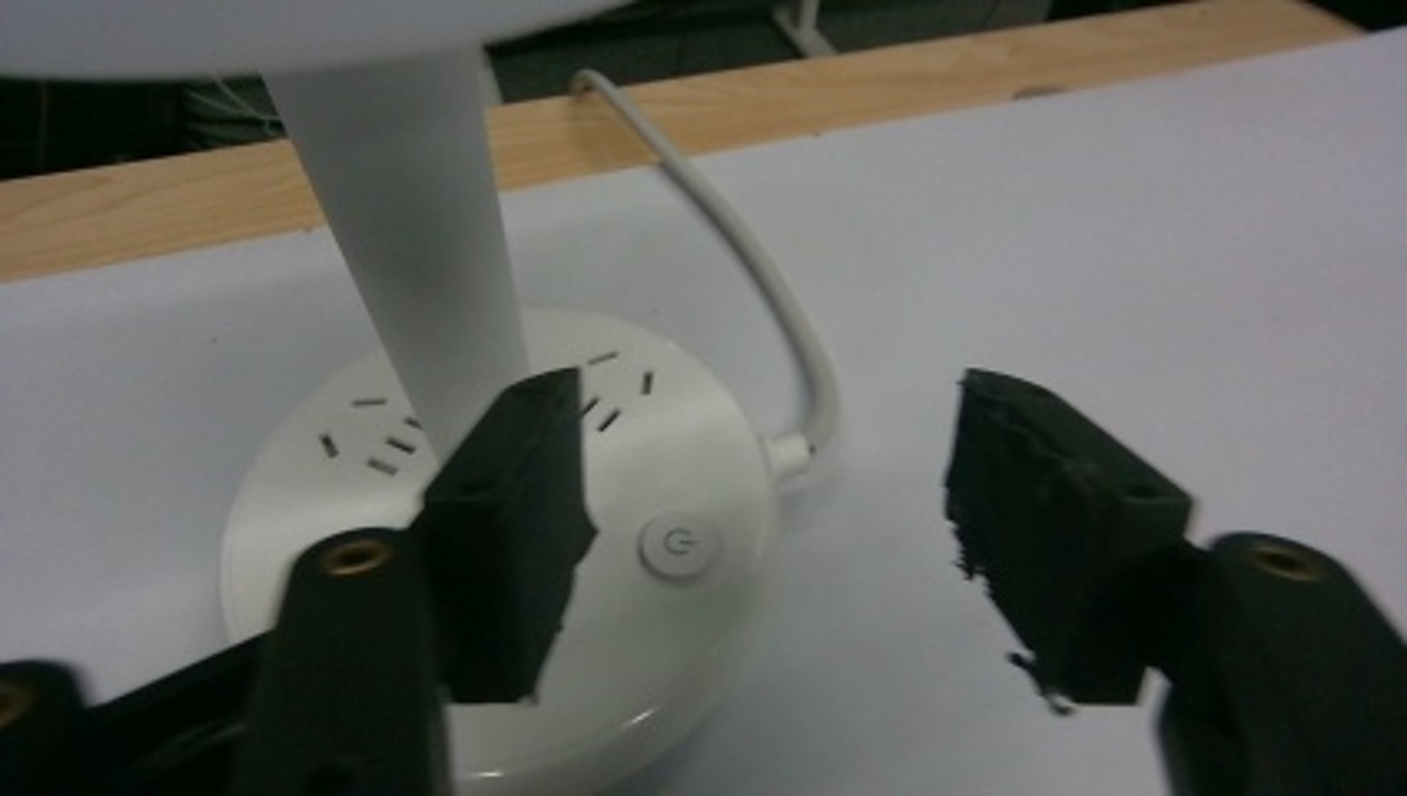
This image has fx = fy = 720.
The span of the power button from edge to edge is 0.6 in.
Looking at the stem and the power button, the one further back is the power button.
